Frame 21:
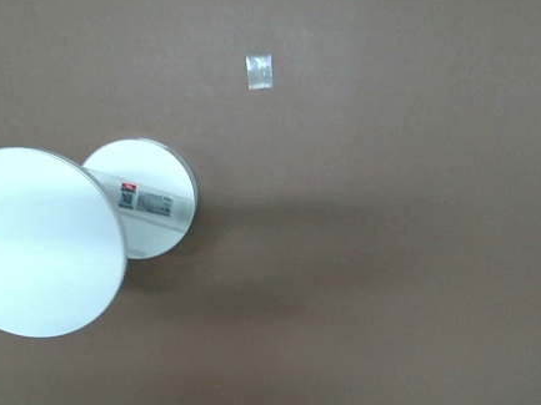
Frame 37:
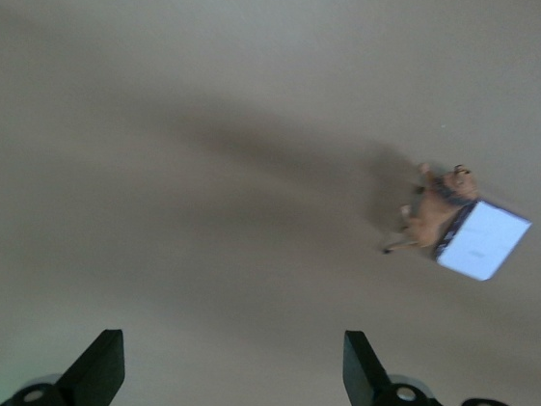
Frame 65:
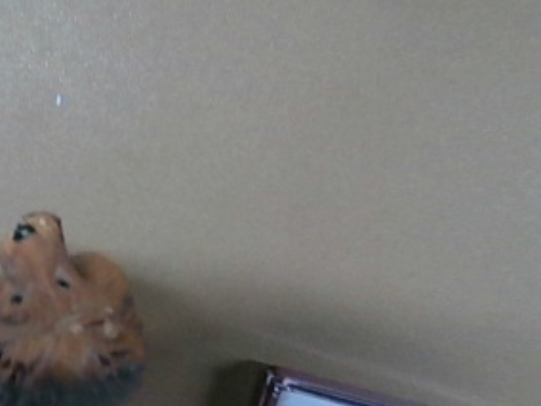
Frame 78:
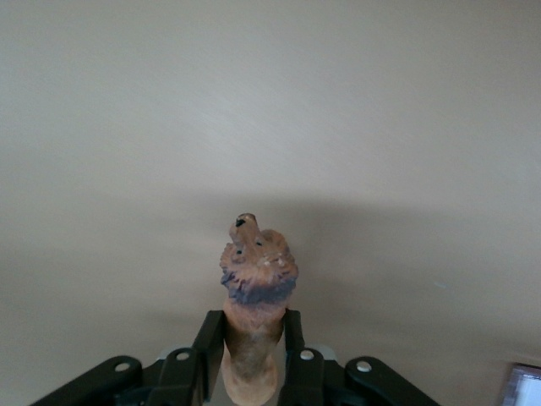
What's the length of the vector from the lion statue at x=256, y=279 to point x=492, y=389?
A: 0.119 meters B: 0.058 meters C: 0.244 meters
C: 0.244 meters
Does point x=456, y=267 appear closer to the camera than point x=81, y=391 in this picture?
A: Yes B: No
B: No
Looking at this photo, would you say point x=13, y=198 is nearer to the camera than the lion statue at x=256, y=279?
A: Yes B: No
B: No
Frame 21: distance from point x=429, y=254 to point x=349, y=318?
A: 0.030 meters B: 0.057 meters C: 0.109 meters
C: 0.109 meters
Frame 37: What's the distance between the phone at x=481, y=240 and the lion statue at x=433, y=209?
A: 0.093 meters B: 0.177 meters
A: 0.093 meters
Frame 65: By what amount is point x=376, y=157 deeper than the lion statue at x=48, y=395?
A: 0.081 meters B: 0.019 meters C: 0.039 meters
A: 0.081 meters
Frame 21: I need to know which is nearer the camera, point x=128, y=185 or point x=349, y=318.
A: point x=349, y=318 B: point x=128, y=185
B: point x=128, y=185
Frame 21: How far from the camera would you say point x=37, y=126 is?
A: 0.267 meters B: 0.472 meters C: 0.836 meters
B: 0.472 meters
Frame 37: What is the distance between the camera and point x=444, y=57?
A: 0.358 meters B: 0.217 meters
A: 0.358 meters
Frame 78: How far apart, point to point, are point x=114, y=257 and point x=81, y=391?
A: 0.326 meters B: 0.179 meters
B: 0.179 meters
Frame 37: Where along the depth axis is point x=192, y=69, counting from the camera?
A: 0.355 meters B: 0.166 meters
A: 0.355 meters
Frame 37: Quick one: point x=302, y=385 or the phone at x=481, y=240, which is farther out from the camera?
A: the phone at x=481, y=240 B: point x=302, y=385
B: point x=302, y=385
